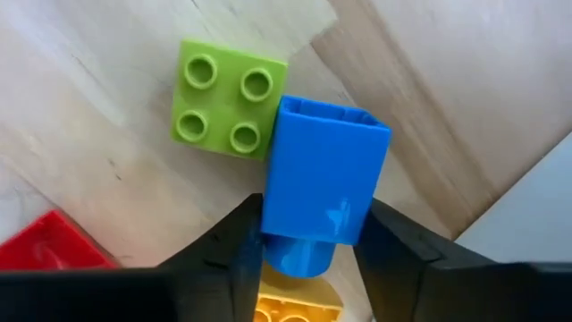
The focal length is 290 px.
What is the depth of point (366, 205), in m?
0.087
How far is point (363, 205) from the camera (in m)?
0.087
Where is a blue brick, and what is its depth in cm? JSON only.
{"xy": [331, 143], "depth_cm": 8.2}
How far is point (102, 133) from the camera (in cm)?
11.3
